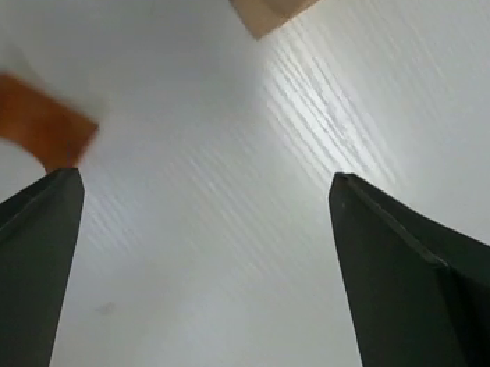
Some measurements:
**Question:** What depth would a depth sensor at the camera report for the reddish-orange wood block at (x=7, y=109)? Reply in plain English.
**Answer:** Estimated at 274 mm.

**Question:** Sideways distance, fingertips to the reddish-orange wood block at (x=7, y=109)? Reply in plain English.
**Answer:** From here, 98 mm left.

